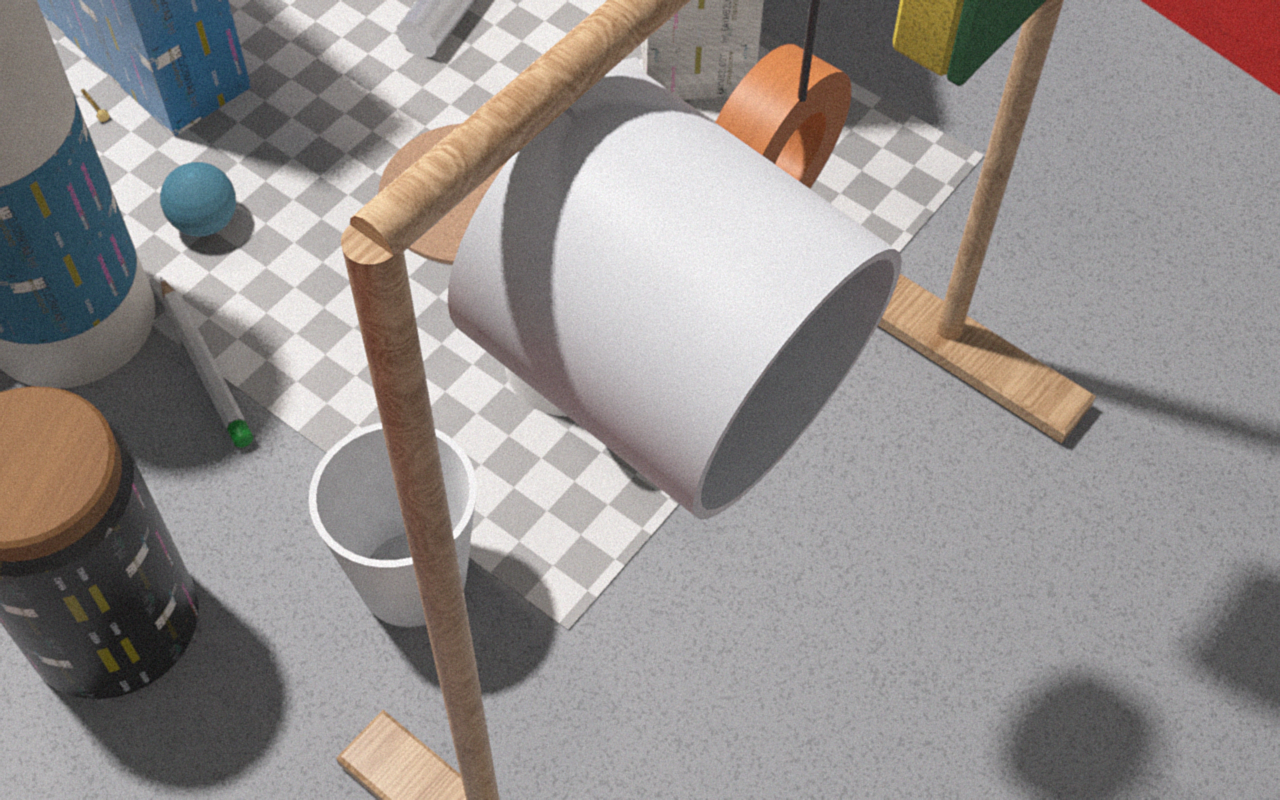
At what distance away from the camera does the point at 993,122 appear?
3.154 feet

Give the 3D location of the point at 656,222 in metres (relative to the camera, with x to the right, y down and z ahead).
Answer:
(0.004, -0.041, 0.383)

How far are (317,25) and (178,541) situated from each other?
13.64 inches

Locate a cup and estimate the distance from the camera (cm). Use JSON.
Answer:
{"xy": [376, 523], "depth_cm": 79.2}

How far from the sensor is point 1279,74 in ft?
6.39

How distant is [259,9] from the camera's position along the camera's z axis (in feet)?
3.28

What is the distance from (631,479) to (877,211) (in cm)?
21.9

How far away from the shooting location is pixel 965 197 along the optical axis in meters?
0.93

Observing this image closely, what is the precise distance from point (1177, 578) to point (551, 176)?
0.52 metres

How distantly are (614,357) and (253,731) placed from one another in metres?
0.44

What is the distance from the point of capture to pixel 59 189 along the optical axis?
0.75m

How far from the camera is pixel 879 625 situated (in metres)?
0.79

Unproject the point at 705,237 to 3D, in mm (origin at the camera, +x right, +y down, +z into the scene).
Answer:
(15, -37, 380)

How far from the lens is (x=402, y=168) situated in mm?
931

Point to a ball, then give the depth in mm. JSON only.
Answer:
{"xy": [198, 199], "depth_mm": 878}

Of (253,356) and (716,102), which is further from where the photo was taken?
(716,102)

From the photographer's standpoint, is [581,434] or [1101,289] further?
[1101,289]

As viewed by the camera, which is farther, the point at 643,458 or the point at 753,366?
the point at 643,458

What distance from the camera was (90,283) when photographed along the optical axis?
2.641 feet
